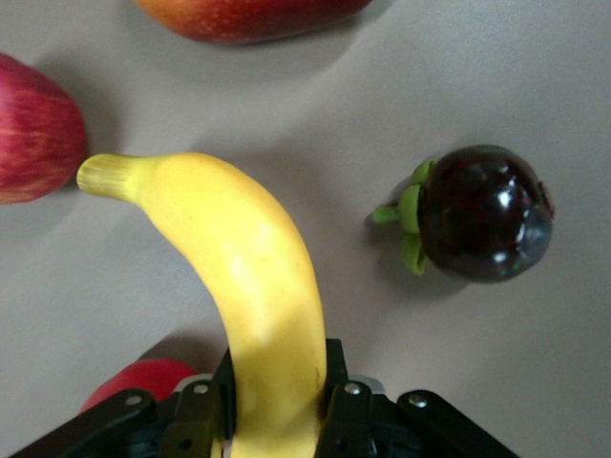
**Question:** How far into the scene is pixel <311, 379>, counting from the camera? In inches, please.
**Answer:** About 4.9 in

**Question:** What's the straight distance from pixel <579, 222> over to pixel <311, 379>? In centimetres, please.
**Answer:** About 16.6 cm

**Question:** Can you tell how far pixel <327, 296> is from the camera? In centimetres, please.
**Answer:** About 20.7 cm

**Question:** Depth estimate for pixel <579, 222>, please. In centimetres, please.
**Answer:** About 19.3 cm

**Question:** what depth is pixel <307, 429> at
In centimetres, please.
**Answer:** About 12.3 cm

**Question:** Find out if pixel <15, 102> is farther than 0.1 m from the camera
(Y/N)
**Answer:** Y

